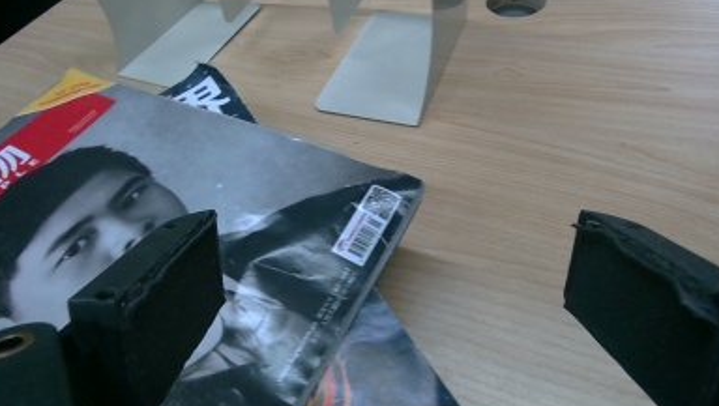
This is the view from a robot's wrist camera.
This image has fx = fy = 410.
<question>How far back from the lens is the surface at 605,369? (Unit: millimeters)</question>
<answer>178 mm</answer>
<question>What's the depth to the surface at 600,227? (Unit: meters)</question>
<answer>0.080 m</answer>
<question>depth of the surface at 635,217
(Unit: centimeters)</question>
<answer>21.5 cm</answer>
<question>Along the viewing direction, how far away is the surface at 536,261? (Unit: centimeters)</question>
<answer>21.1 cm</answer>
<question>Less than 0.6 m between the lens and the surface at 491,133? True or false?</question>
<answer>true</answer>
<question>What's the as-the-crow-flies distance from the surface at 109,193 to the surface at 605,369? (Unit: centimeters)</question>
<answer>25.1 cm</answer>
